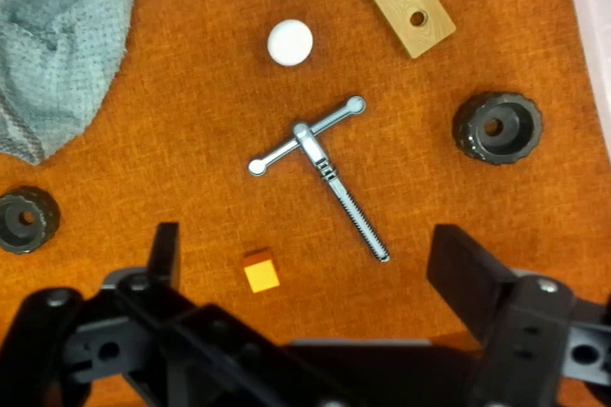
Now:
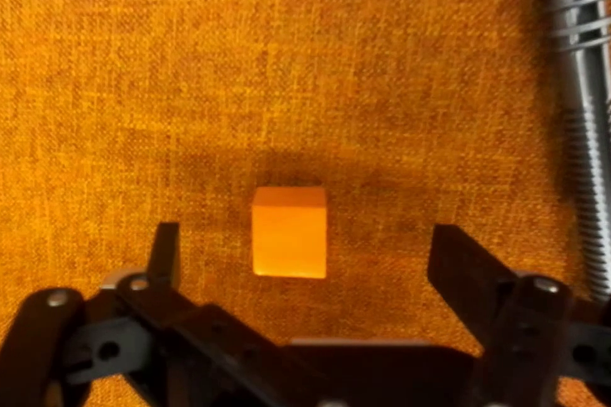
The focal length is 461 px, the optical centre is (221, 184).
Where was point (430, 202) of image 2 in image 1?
[309, 242]
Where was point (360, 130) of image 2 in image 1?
[273, 225]
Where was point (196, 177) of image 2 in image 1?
[218, 262]
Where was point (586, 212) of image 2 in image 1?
[358, 230]
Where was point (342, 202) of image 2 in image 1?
[277, 253]
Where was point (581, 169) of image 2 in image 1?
[350, 216]
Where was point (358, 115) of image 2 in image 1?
[271, 220]
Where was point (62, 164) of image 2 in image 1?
hidden
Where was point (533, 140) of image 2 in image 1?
[333, 209]
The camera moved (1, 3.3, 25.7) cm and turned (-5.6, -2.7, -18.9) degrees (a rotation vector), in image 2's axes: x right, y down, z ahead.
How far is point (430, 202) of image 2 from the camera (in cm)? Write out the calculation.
Same point in image 1: (309, 242)
Lens distortion: small
With the camera's turn undone = (309, 242) rotated by (5.6, 2.7, 18.9) degrees = (314, 227)
Shift in x = 314 - 430 = -116 px
Pixels from centre = 314 - 221 = 93 px
Depth = (focal length * move right - pixels from centre * move ahead) / shift = (461 * 1 - 93 * 25.7) / (-116) = (461 - 2390.1) / (-116) = -1929.1 / (-116) = 16.6 cm
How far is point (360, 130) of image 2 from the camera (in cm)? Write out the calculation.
Same point in image 1: (273, 225)
Lens distortion: small
With the camera's turn undone = (273, 225) rotated by (5.6, 2.7, 18.9) degrees = (286, 199)
Shift in x = 286 - 360 = -74 px
Pixels from centre = 286 - 221 = 65 px
Depth = (focal length * move right - pixels from centre * move ahead) / shift = (461 * 1 - 65 * 25.7) / (-74) = (461 - 1670.5) / (-74) = -1209.5 / (-74) = 16.3 cm
